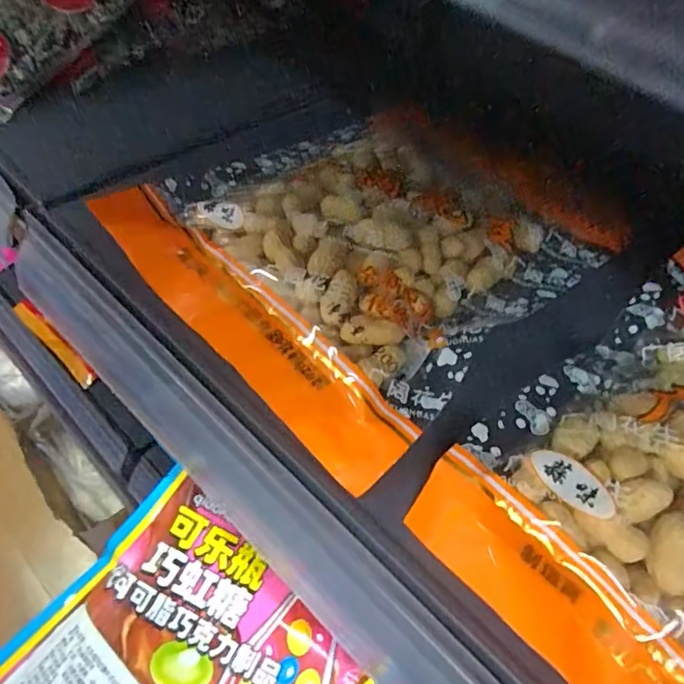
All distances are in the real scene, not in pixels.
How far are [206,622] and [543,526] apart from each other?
0.685 feet

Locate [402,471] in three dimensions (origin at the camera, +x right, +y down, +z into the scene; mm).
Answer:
(25, 53, 218)

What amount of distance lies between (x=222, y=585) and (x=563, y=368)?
0.740 ft

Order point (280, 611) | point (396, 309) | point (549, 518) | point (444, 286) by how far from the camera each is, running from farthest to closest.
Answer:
point (280, 611) → point (444, 286) → point (396, 309) → point (549, 518)

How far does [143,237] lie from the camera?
0.27 m

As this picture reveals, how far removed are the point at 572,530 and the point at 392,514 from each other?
2.65 inches

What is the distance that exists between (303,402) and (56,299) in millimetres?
166

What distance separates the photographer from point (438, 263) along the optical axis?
28.1 centimetres

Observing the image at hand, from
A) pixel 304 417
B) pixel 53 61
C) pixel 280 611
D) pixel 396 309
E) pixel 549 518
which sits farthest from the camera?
pixel 53 61

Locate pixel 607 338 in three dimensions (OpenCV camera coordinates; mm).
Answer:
(138, -2, 276)

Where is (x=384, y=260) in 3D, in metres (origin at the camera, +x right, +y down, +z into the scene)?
(0.021, -0.040, 0.264)

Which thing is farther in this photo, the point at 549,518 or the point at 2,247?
the point at 2,247

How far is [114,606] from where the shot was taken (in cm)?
30.8

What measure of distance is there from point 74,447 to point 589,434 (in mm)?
1111

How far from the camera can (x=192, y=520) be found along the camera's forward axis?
325 millimetres

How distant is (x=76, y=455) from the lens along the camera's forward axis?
1.09m

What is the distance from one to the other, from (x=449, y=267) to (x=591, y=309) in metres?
0.08

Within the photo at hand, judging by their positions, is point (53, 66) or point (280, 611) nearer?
point (280, 611)

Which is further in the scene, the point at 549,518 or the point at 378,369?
the point at 378,369

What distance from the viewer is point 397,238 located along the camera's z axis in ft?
0.90

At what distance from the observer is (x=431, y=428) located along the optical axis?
0.737ft

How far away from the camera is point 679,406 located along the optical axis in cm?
22.5

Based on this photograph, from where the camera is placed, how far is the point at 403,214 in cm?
28.2
